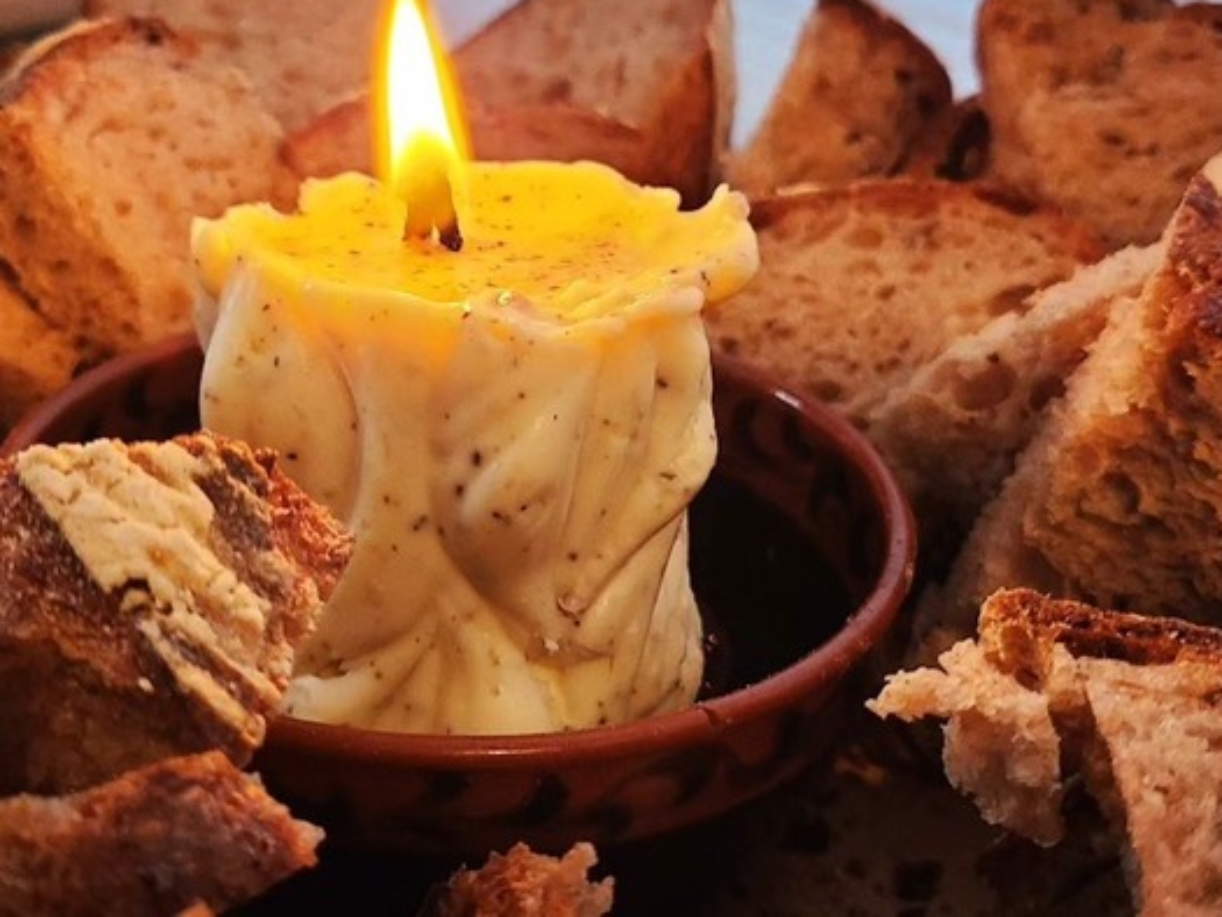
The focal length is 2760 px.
| the terracotta bowl at (645, 773) major axis length | 4.6 in |
| the butter candle measured width | 3.1 in |
